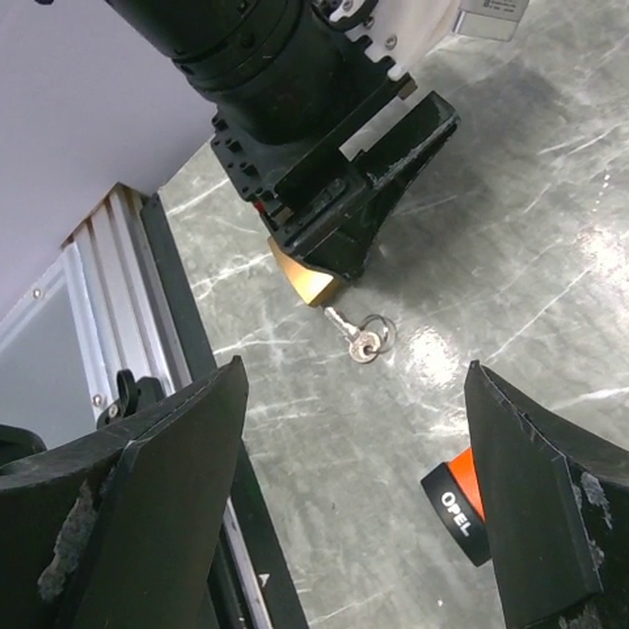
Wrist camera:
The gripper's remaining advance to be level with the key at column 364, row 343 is 10.0 centimeters.
